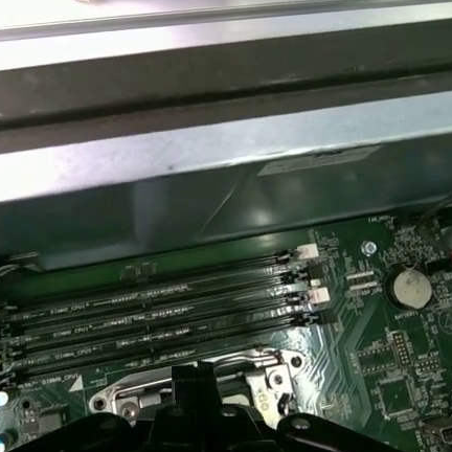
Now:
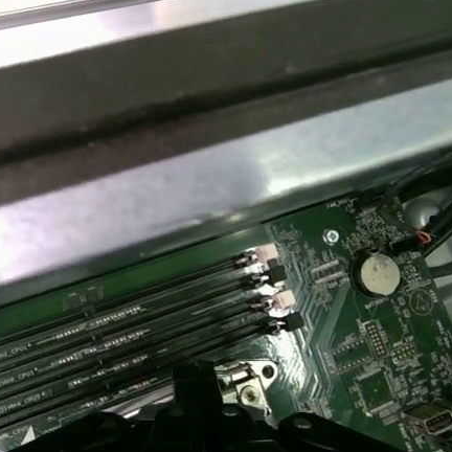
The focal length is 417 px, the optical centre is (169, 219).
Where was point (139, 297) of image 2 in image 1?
[188, 277]
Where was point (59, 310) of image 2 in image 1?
[117, 278]
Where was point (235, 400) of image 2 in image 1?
[262, 383]
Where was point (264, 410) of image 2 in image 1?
[288, 396]
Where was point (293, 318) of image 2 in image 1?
[326, 313]
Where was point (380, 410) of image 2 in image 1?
[398, 415]
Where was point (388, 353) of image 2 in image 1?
[412, 363]
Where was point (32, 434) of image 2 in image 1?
[81, 384]
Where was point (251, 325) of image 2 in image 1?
[286, 317]
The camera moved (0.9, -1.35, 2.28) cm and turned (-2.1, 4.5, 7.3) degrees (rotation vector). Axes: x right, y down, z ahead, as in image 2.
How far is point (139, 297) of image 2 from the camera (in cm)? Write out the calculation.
Match in image 1: (188, 277)
Lens distortion: small
With the camera's turn undone = (188, 277) rotated by (2.1, -4.5, -7.3) degrees = (162, 261)
Parallax in y = 261 - 297 = -36 px
Pixels from centre = 261 - 219 = 42 px
Depth = (focal length * move down - pixels from centre * move ahead) / parallax = (417 * (-1.35) - 42 * 2.28) / (-36) = (-562.95 - 95.76) / (-36) = -658.71 / (-36) = 18.3 cm
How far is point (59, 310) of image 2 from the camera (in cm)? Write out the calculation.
Match in image 1: (117, 278)
Lens distortion: small
With the camera's turn undone = (117, 278) rotated by (2.1, -4.5, -7.3) degrees = (91, 271)
Parallax in y = 271 - 310 = -39 px
Pixels from centre = 271 - 219 = 52 px
Depth = (focal length * move down - pixels from centre * move ahead) / parallax = (417 * (-1.35) - 52 * 2.28) / (-39) = (-562.95 - 118.56) / (-39) = -681.51 / (-39) = 17.5 cm
